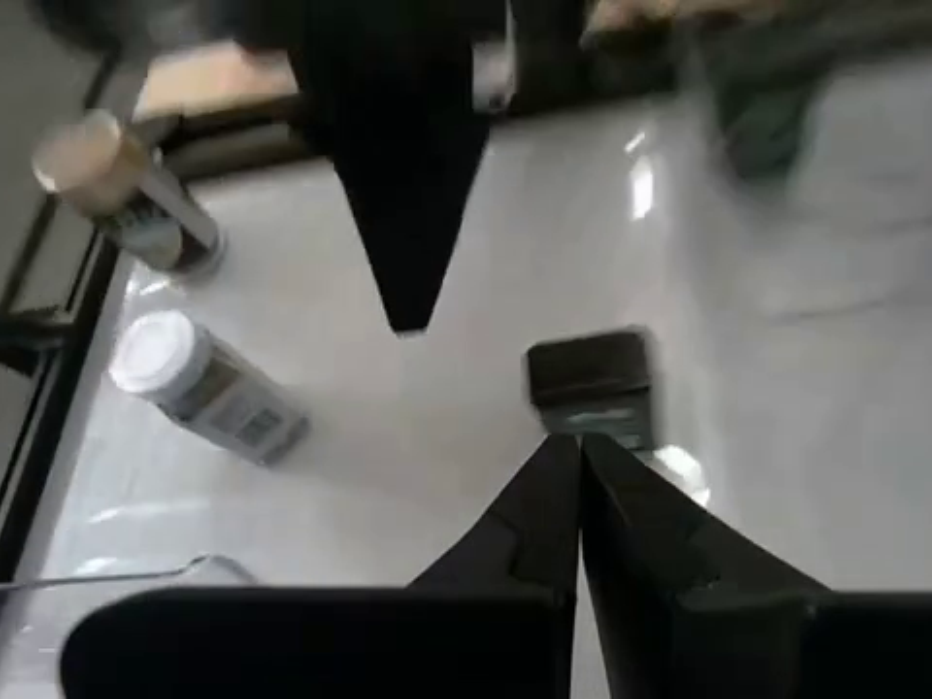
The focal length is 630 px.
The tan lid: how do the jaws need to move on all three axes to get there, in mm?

277 millimetres to the left, 36 millimetres up and 301 millimetres forward.

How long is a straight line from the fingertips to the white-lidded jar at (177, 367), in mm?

261 millimetres.

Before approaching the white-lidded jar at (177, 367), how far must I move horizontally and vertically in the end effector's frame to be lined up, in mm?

177 millimetres to the left and 53 millimetres down.

